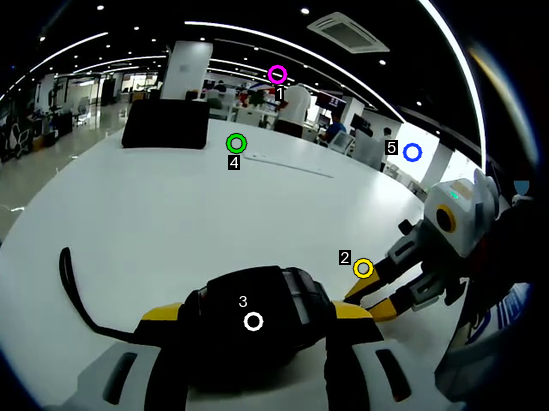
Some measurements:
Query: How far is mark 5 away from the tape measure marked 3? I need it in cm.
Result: 675.1
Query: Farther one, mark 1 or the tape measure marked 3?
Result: mark 1
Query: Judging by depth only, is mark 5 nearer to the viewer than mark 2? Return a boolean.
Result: false
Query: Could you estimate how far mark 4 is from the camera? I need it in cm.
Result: 50.9
